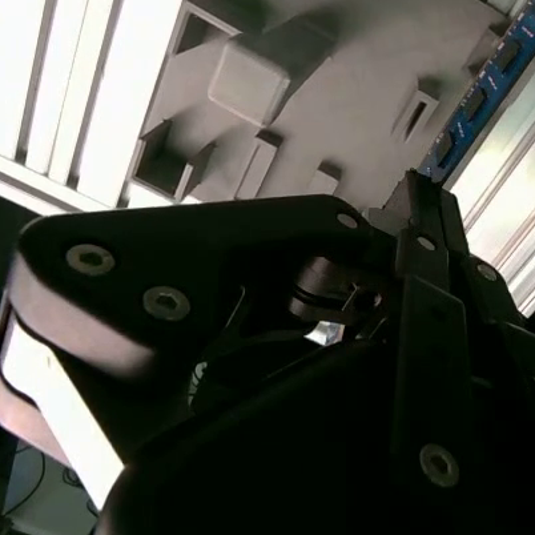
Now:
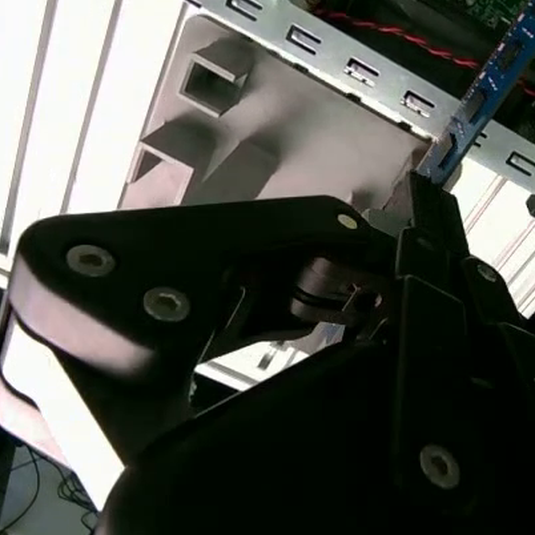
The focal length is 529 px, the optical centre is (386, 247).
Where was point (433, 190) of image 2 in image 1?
on the gripper
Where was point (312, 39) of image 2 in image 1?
out of view
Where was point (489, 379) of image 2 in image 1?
on the gripper
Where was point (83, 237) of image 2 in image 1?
on the gripper
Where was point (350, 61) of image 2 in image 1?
out of view
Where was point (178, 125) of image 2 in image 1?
out of view
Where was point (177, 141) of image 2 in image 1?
[225, 9]
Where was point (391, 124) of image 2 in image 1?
out of view
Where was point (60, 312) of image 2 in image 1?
on the gripper
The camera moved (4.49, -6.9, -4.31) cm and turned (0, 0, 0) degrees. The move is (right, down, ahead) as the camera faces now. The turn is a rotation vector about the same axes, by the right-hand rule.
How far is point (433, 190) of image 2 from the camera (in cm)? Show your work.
In image 1: it moves with the camera, so can't triangulate
Estimated depth ≈ 15.5 cm
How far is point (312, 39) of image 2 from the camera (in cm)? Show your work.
In image 1: out of view, so can't triangulate
Estimated depth ≈ 17.4 cm
